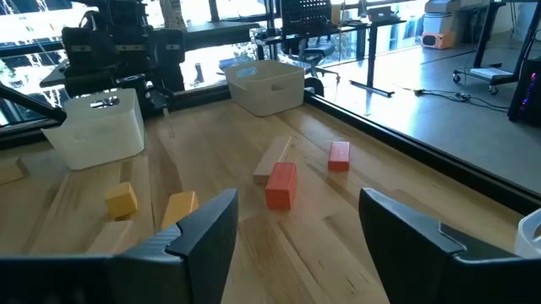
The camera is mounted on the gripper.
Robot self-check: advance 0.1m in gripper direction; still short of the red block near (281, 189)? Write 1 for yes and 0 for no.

1

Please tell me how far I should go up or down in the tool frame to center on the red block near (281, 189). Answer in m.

0.098m down

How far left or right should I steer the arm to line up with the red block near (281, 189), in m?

0.005m to the left

